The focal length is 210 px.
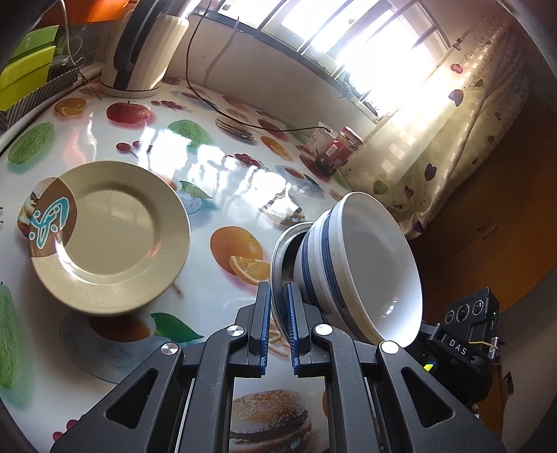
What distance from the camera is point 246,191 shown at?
1.005ft

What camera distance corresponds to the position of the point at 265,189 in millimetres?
339

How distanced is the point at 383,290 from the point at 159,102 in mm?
466

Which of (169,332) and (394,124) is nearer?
(169,332)

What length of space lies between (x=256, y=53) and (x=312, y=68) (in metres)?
0.177

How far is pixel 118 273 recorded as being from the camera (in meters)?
0.125

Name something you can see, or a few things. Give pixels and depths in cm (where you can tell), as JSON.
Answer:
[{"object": "red-labelled jar", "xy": [343, 146], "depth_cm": 49.1}, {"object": "curtain", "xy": [453, 146]}, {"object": "metal plate", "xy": [281, 251], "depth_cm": 13.3}, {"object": "cream electric kettle", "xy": [143, 52]}, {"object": "fruit-print tablecloth", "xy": [223, 174], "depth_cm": 29.9}]

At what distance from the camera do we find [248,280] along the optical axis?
22.1 centimetres

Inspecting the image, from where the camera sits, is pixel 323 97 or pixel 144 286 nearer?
pixel 144 286

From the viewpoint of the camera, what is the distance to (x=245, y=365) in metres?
0.065

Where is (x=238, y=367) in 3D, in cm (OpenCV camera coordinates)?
(-1.4, 4.8, 6.5)

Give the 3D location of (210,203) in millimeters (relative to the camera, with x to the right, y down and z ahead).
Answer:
(-82, -37, 253)

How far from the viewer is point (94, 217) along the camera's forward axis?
0.433 ft

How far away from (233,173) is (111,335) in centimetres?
27.1

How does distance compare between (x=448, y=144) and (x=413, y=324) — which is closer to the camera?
(x=413, y=324)

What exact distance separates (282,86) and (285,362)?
26.54 inches

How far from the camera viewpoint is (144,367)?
0.052 metres

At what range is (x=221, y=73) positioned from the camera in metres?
0.468
